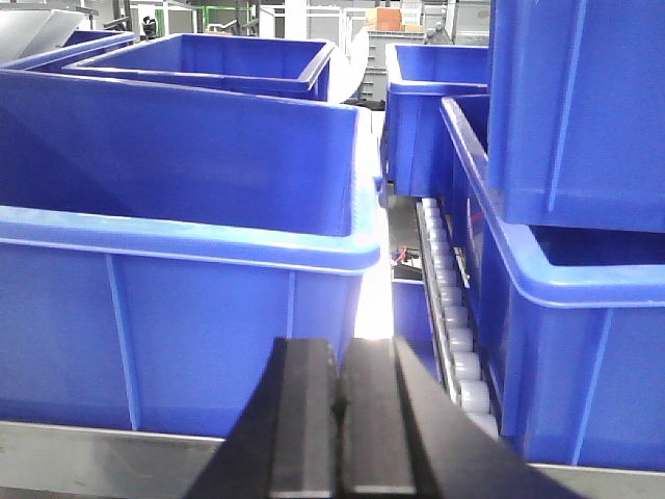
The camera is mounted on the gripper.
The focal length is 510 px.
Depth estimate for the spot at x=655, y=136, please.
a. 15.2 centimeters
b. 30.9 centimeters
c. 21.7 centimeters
b
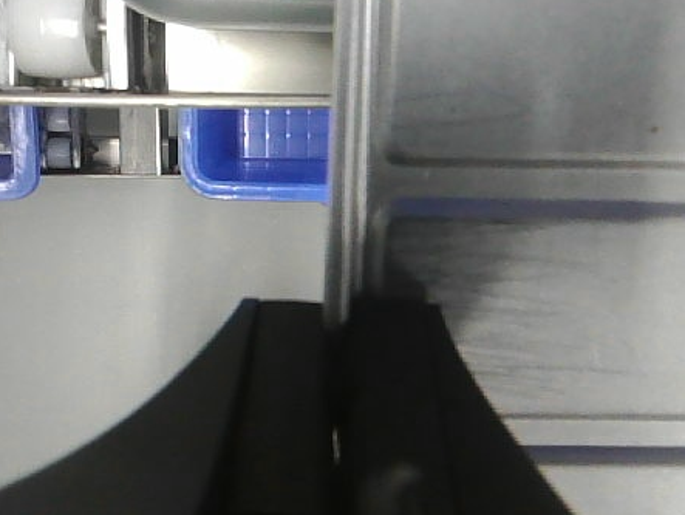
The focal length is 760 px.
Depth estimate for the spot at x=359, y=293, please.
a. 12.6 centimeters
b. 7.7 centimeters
a
